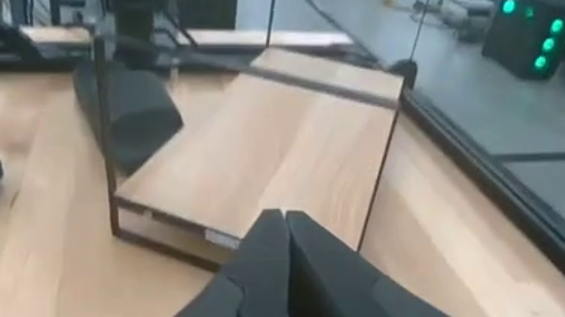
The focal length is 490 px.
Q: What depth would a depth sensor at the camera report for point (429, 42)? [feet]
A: 12.5 feet.
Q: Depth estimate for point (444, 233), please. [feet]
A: 1.6 feet.
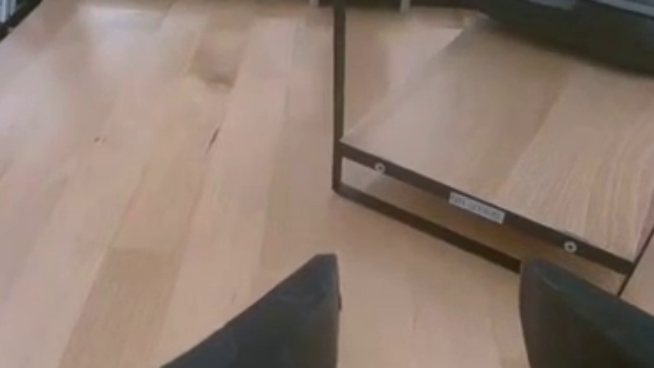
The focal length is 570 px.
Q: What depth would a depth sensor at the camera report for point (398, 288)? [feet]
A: 1.1 feet.
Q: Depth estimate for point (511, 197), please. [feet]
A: 1.1 feet.
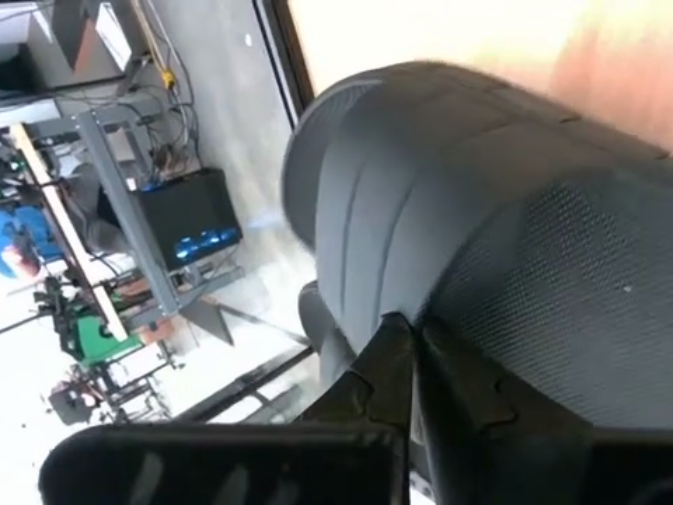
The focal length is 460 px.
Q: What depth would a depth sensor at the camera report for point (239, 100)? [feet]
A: 7.8 feet.
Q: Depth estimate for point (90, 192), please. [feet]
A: 8.8 feet.
